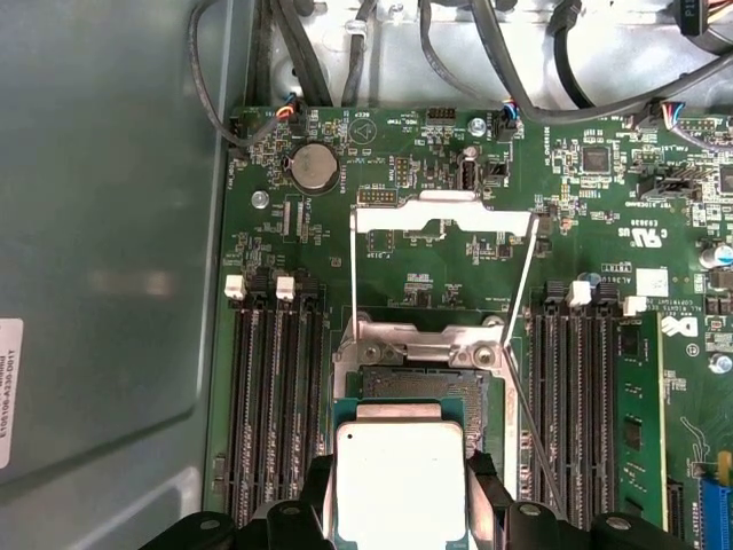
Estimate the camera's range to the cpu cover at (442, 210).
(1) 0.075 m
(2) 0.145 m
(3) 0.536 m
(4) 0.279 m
2
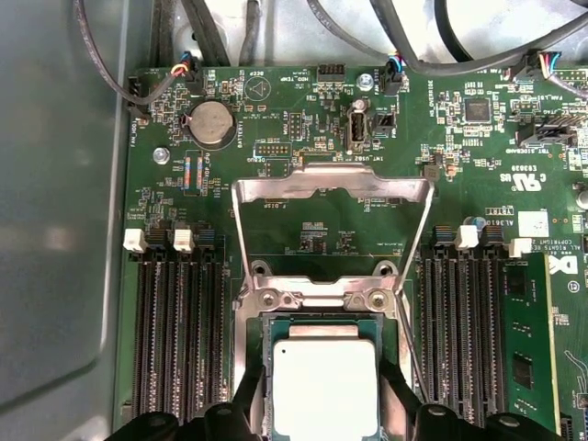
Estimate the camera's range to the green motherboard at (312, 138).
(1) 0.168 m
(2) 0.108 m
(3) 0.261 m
1
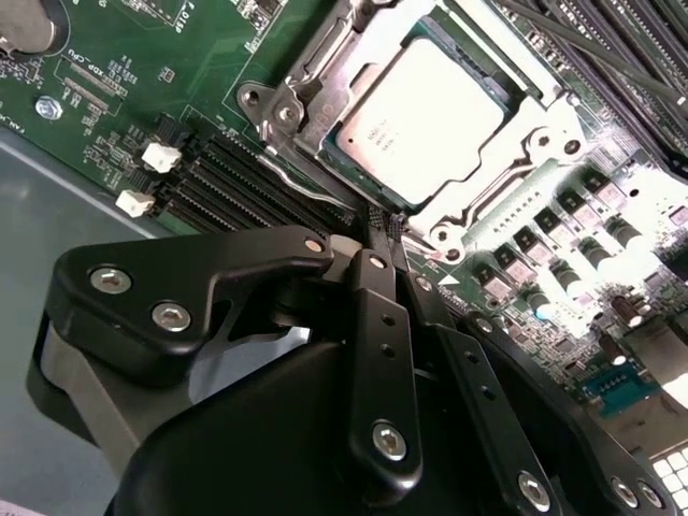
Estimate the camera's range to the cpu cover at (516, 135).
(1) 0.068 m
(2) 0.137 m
2
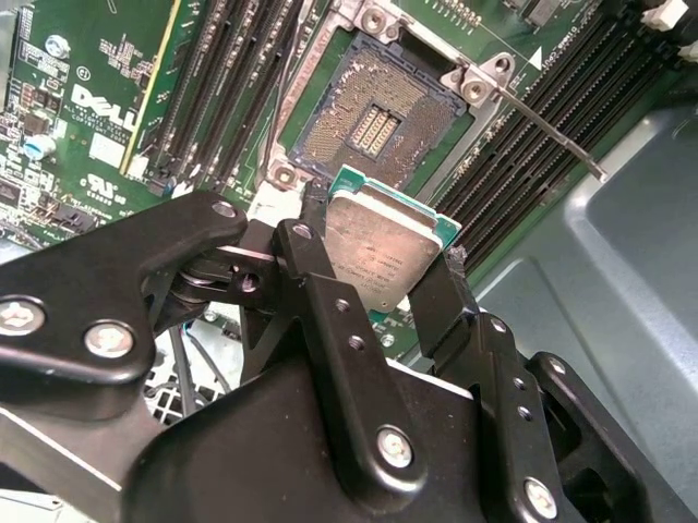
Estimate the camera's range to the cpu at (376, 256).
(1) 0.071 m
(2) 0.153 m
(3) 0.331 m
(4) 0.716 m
2
